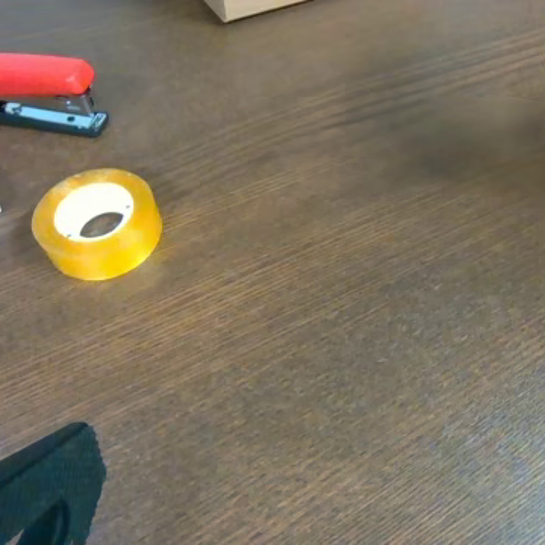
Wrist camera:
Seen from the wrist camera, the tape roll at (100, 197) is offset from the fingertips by 4.8 inches left.
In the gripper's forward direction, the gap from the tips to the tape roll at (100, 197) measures 6.4 inches.
